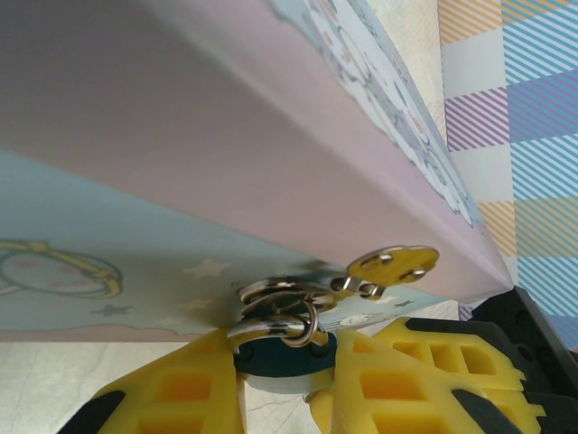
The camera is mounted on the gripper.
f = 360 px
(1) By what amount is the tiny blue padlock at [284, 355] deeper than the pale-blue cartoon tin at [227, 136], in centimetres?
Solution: Looks like 4.5 cm.
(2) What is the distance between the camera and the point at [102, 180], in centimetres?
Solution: About 3.9 cm.
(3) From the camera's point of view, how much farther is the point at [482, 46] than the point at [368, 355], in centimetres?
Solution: The point at [482, 46] is farther by 47.5 cm.
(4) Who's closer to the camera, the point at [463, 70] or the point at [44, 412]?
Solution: The point at [44, 412], it seems.
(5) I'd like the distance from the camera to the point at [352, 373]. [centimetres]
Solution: 6.8 cm, roughly.
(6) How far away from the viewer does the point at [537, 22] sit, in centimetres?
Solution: Roughly 50.8 cm from the viewpoint.
